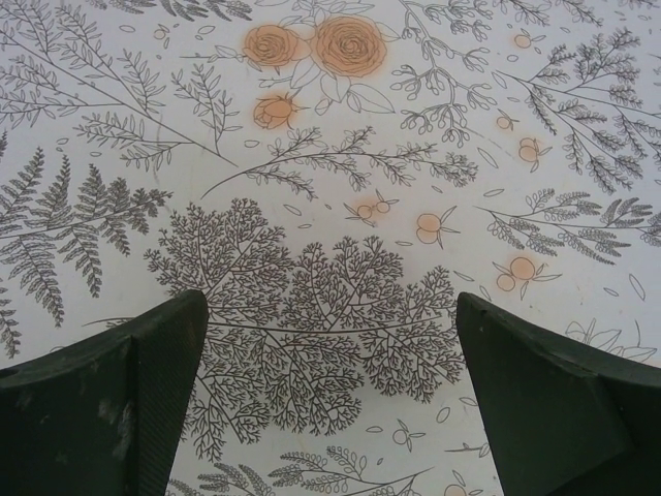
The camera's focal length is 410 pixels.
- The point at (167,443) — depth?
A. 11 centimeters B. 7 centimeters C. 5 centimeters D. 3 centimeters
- A
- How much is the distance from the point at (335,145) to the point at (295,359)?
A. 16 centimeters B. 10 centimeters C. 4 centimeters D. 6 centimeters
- B
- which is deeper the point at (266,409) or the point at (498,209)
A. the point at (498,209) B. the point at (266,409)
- A
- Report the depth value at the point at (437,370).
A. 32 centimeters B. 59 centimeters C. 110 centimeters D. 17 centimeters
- D
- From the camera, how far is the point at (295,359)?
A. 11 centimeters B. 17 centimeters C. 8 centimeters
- B
